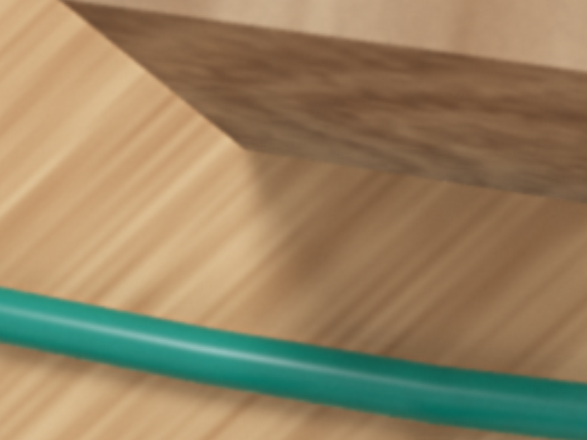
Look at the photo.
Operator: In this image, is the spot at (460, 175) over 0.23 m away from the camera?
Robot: No.
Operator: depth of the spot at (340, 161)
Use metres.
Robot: 0.127 m from the camera.
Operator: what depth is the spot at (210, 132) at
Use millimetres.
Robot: I'd say 132 mm.
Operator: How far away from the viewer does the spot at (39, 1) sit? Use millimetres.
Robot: 138 mm.
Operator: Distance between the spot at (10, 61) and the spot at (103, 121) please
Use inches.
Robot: Roughly 0.5 in.
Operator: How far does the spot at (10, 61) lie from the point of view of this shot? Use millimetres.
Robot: I'd estimate 137 mm.
